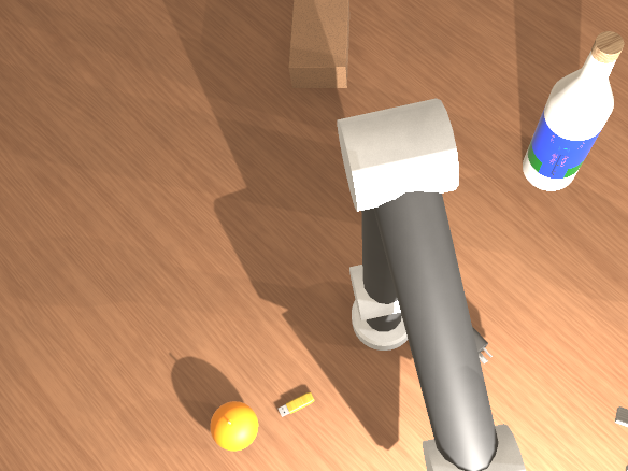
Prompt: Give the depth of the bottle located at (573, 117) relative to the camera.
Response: It's about 87.9 cm away.

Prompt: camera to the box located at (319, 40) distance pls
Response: About 111.4 cm.

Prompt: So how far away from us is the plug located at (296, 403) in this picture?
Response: The plug located at (296, 403) sits about 96.3 cm away.

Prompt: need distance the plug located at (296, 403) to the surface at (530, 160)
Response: About 46.9 cm, straight-line.

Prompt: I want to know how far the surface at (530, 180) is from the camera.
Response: That's 105.6 cm.

